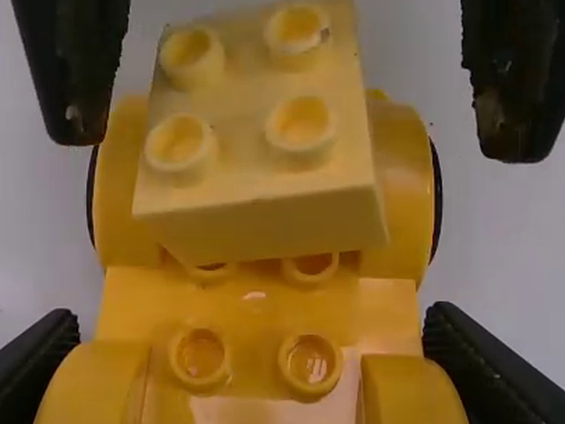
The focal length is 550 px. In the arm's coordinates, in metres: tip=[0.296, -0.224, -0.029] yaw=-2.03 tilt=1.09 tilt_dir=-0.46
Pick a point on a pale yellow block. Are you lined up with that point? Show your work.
Pale yellow block: pixel (260, 120)
Spot straight below the gripper: (251, 336)
Error right in the image ≈ 0.001 m
Error up in the image ≈ 0.020 m
Image right, in the arm's axes = (cos(yaw), sin(yaw)) = (cos(-2.03), sin(-2.03)) = (-0.443, -0.896)
Image up, in the arm's axes = (-sin(yaw), cos(yaw)) = (0.896, -0.443)
Move = error right * image right + error up * image up = 0.001 * (-0.443, -0.896) + 0.020 * (0.896, -0.443) = (0.017, -0.010) m
New position = tip + move = (0.296, -0.224) + (0.017, -0.010) = (0.313, -0.234) m
Distance to move = sqrt(0.017^2 + (-0.010)^2) = 0.01972 m
Lined up (within 0.02 m)? 0.01972 < 0.02, so yes
